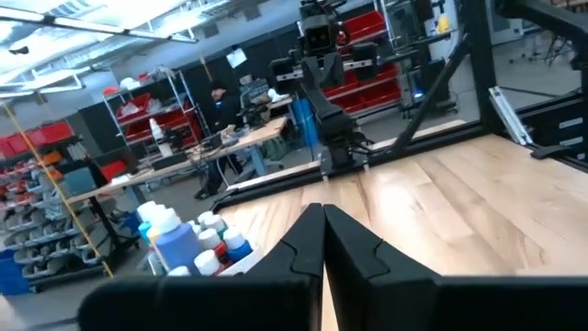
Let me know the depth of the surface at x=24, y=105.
4.30 m

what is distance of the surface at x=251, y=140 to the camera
2.19 m

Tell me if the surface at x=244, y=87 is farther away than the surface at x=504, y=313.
Yep

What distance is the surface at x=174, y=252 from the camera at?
0.38 m

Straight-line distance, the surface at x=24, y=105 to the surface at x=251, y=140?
4.26 m

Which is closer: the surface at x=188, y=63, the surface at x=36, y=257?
The surface at x=36, y=257

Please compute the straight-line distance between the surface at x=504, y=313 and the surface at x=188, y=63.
5.23 m

